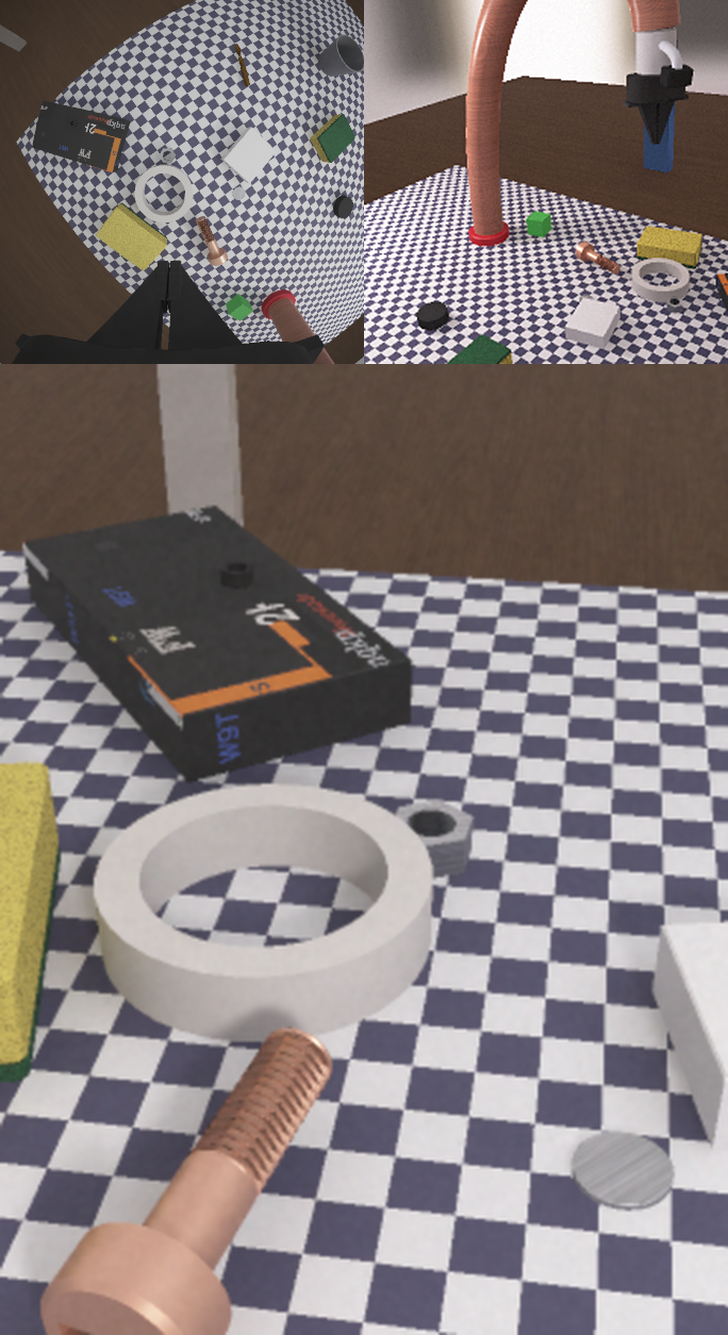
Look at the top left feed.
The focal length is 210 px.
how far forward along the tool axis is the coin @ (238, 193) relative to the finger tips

28.2 cm.

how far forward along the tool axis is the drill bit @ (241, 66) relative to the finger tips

28.7 cm.

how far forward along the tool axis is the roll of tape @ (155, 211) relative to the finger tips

26.2 cm.

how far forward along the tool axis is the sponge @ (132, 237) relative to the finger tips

24.0 cm.

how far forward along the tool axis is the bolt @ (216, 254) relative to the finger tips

24.8 cm.

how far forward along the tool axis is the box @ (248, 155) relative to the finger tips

26.2 cm.

